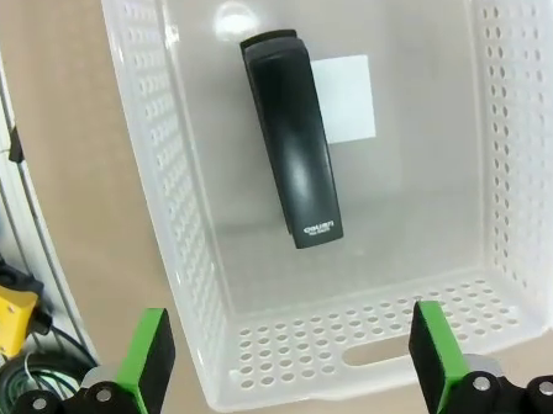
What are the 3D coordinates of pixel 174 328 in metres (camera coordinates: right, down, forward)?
(-0.072, 0.086, 0.303)

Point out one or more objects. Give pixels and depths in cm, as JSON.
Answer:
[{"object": "small black stapler", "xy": [293, 138], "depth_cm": 21.7}]

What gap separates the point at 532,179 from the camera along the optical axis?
23.2 cm

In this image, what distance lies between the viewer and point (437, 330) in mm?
119

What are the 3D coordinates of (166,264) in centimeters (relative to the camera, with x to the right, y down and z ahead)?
(-5.2, 2.7, 20.7)

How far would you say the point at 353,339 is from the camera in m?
0.269

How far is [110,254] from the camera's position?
11.15 inches

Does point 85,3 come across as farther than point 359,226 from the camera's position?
No

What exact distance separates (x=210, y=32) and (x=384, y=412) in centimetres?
32.1

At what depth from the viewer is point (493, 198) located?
0.907 feet

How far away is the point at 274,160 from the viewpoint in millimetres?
224

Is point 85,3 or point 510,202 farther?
point 510,202

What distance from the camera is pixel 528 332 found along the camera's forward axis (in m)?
0.241

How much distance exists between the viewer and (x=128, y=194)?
0.271 m

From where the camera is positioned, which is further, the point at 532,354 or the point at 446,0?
the point at 532,354

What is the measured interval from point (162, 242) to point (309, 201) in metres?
0.079

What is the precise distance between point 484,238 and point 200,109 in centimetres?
21.1

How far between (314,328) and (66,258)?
17.3cm
